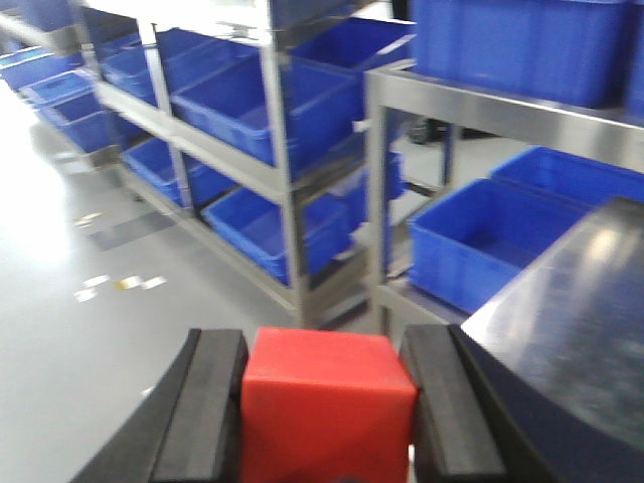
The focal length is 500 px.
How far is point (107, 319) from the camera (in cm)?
166.7
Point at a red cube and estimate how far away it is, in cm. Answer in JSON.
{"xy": [329, 396], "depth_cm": 9.6}
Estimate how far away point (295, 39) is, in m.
1.11
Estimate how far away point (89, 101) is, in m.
2.50
